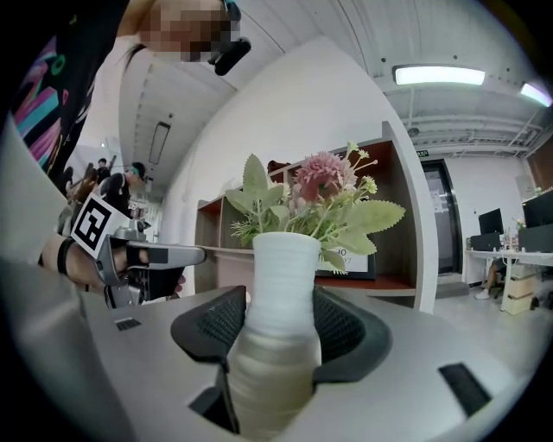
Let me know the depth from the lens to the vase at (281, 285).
Its depth is about 9.0 cm.
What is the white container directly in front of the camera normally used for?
It is normally used for holding and displaying flowers.
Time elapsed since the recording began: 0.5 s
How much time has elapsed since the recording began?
0.5 seconds
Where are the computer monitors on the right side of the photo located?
The monitors are on the white desks at the right side of the room.
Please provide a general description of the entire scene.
A white vase holding a pink flower and green leaves stands between two dark gripper fingers in the foreground. Behind it are a shelving unit and a white wall, with desks and monitors in an office area to the right. On the left, a person stands close to the camera near another gripper device bearing a black-and-white square marker, and other people are visible in the background.
